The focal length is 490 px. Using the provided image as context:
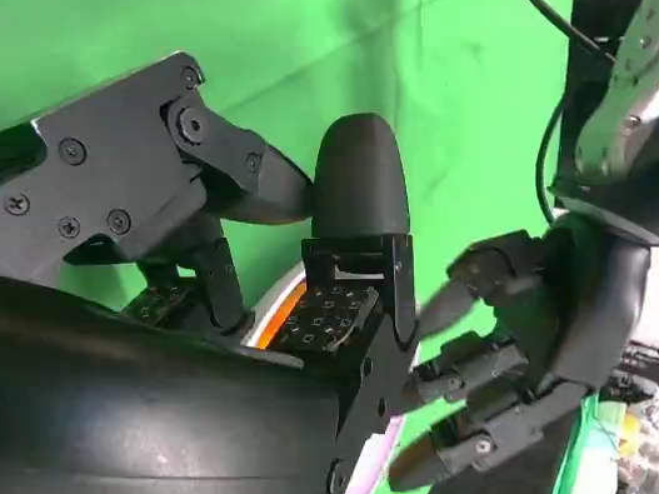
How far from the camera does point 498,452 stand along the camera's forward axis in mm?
202

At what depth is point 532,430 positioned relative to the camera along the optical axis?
200mm

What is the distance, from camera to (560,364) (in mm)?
188

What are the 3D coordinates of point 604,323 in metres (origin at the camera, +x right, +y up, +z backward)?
(0.105, -0.029, -0.182)

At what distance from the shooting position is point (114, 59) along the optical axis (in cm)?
16.1

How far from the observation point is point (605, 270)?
0.593 feet

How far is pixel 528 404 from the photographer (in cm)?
19.7

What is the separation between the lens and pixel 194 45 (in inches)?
7.24

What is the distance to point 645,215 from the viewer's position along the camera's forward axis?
0.168m

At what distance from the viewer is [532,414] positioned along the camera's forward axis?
0.198 m
